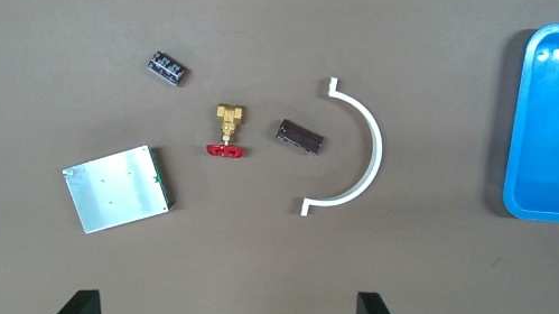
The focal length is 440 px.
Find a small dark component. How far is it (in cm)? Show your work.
Position in the image: (290, 132)
Opposite edges: (279, 127), (321, 146)
Size in the image = √((321 - 279)² + (146 - 127)²) = 46 px
Physical size ≈ 6.4 cm
Depth = focal length × physical size / size in the image = 440 × 6.4 / 46 = 61.2 cm
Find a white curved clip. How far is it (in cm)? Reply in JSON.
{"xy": [331, 202], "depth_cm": 61.4}
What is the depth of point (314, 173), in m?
0.632
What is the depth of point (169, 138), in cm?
63.5
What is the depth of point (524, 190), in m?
0.620
